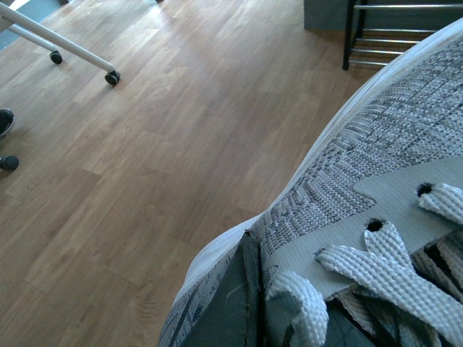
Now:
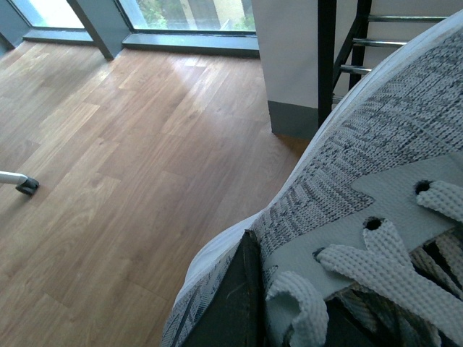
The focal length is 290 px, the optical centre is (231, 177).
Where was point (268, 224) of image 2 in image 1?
on the gripper
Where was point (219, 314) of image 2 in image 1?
on the gripper
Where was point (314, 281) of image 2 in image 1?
on the gripper
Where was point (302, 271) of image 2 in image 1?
on the gripper
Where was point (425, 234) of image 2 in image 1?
on the gripper
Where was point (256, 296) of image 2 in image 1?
on the gripper
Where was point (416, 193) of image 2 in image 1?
on the gripper
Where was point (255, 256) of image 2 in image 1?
on the gripper
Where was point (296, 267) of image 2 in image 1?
on the gripper
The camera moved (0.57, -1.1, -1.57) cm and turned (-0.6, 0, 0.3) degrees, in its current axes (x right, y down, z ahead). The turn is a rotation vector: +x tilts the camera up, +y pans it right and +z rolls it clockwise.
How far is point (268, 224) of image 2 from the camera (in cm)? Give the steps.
Match in image 1: it moves with the camera, so can't triangulate
Depth by eye ≈ 9.1 cm
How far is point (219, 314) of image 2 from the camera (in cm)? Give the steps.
Match in image 1: it moves with the camera, so can't triangulate
Depth by eye ≈ 6.2 cm
